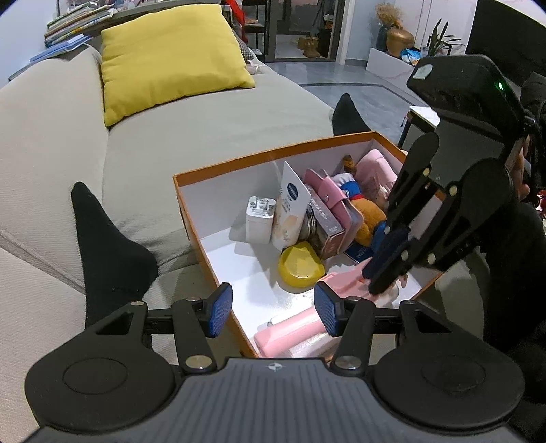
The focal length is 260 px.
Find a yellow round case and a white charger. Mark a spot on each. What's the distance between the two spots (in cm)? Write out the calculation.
Yellow round case: at (300, 266), depth ≈ 29.2 cm
White charger: at (259, 218), depth ≈ 29.4 cm
Offset in the image plane ≈ 7.3 cm
Depth offset = 29.4 - 29.2 = 0.2 cm
Total distance = sqrt(offset in the image plane^2 + depth offset^2) = sqrt(7.3^2 + 0.2^2) = 7.3 cm
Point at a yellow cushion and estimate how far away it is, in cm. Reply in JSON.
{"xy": [167, 58], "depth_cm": 55.1}
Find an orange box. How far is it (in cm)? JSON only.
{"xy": [273, 153], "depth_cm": 27.9}
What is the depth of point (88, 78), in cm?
46.8
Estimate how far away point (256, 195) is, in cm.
31.7
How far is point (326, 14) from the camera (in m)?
2.331
